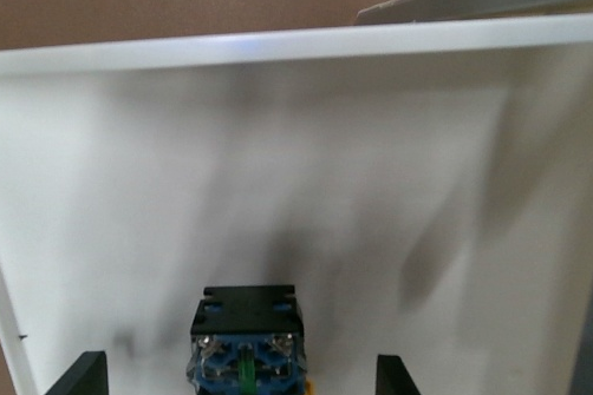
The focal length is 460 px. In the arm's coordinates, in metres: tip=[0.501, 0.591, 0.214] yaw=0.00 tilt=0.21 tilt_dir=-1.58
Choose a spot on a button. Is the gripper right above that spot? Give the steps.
Button: pixel (246, 367)
Where the gripper would land: (245, 363)
Error right in the image ≈ 0.002 m
Error up in the image ≈ 0.016 m
Image right, in the arm's axes = (cos(yaw), sin(yaw)) = (cos(0.00), sin(0.00)) = (1.000, 0.000)
Image up, in the arm's axes = (-sin(yaw), cos(yaw)) = (0.000, 1.000)
Move = error right * image right + error up * image up = 0.002 * (1.000, 0.000) + 0.016 * (0.000, 1.000) = (0.002, 0.016) m
Target = tip + move = (0.501, 0.591) + (0.002, 0.016) = (0.503, 0.607) m
Length of the move = sqrt(0.002^2 + 0.016^2) = 0.016 m
Lined up (within 0.02 m)? 0.016 < 0.02, so yes
